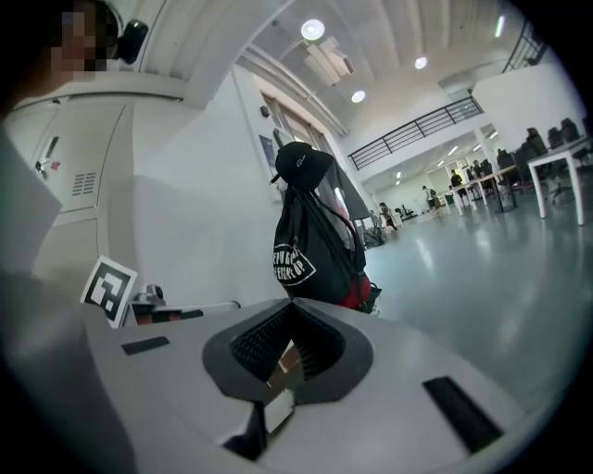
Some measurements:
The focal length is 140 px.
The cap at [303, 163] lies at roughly 48.3 cm from the camera.
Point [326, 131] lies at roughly 460.5 cm from the camera.
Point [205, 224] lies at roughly 76.6 cm from the camera.
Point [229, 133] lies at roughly 109.6 cm from the camera.
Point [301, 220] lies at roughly 45.9 cm from the camera.
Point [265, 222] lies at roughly 112.4 cm from the camera.
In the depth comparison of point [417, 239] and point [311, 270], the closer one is point [311, 270].
